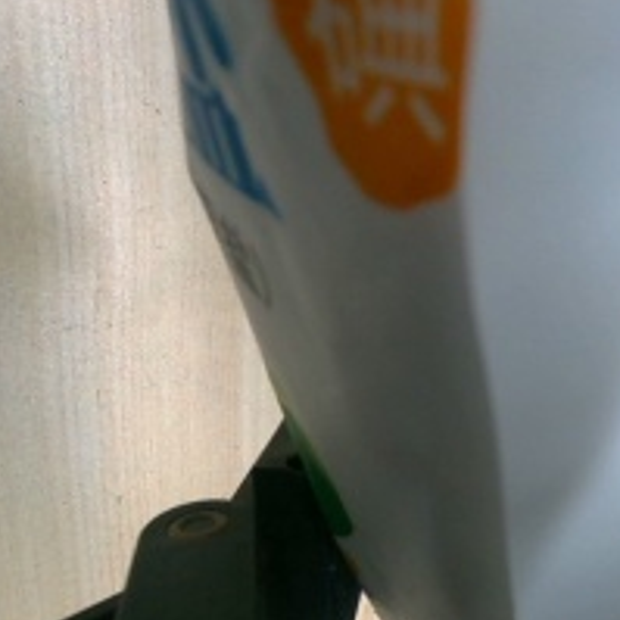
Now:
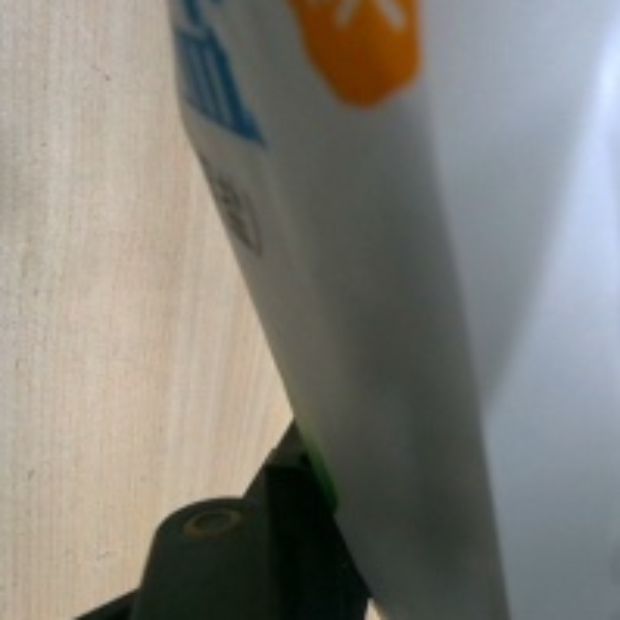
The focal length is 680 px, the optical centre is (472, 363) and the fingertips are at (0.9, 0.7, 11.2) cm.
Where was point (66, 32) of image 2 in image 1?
[117, 72]
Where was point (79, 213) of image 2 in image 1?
[143, 245]
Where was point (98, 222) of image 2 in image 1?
[161, 252]
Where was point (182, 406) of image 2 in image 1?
[253, 423]
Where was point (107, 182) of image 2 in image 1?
[166, 212]
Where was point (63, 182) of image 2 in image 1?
[126, 216]
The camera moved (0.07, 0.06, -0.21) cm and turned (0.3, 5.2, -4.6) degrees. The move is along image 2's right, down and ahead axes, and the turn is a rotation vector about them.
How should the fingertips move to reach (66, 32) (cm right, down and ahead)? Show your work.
In image 1: (117, 72)
Lens distortion: small
Corrected for the turn = (117, 72) rotated by (-0.3, -5.2, 4.6) degrees = (62, 30)
Shift in x = 62 - 66 = -4 px, too small to triangulate
Depth ≈ 15.3 cm
Right of the camera = (x - centre x) · depth / focal length = (66 - 472) · 15.3 / 680 = -9.1 cm
Down from the camera = (y - centre y) · depth / focal length = (32 - 363) · 15.3 / 680 = -7.4 cm
Offset = (right, down, depth) - fingertips = (-9.1, -7.4, 15.3) - (0.9, 0.7, 11.2) = (-10.0, -8.1, 4.1) cm
Between the fingers? no
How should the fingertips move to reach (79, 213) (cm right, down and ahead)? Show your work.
In image 1: (143, 245)
Lens distortion: small
Corrected for the turn = (143, 245) rotated by (-0.3, -5.2, 4.6) degrees = (75, 213)
Shift in x = 75 - 79 = -4 px, too small to triangulate
Depth ≈ 16.9 cm
Right of the camera ≈ -9.9 cm
Down from the camera ≈ -3.8 cm
Offset = (right, down, depth) - fingertips = (-9.9, -3.8, 16.9) - (0.9, 0.7, 11.2) = (-10.8, -4.5, 5.7) cm
Between the fingers? no
